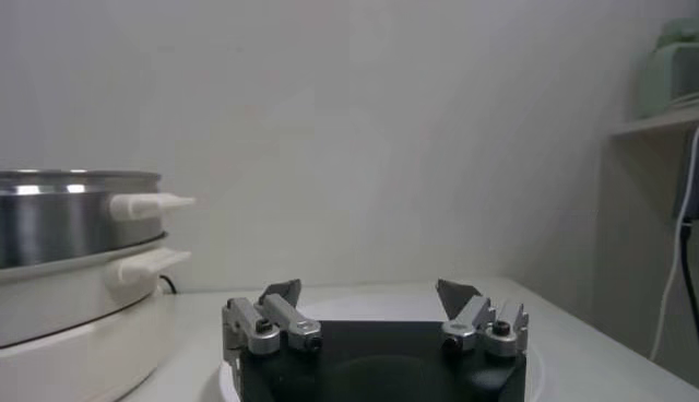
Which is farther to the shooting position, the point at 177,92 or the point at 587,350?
the point at 177,92

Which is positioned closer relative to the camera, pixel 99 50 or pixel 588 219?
pixel 99 50

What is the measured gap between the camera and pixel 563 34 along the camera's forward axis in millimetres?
711

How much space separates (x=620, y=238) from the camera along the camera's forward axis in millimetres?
749

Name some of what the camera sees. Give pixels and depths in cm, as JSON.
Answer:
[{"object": "steamer", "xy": [151, 204], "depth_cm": 35.3}]

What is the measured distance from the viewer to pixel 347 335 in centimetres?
15.5

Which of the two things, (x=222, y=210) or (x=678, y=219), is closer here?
(x=678, y=219)

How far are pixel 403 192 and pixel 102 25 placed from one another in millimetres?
652

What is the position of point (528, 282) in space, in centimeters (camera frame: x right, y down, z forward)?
(36.5, 16.7, 74.5)

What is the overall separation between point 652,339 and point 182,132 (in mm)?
1070

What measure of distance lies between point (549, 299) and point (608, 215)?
0.706 feet

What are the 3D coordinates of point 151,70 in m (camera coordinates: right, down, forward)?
(-0.384, -0.250, 0.673)

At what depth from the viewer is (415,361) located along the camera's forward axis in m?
0.136

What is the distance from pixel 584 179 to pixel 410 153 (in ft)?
1.219

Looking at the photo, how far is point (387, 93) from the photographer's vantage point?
0.699 meters

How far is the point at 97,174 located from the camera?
12.82 inches

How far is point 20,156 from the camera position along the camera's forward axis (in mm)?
676

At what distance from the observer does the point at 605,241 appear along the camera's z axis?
2.454 feet
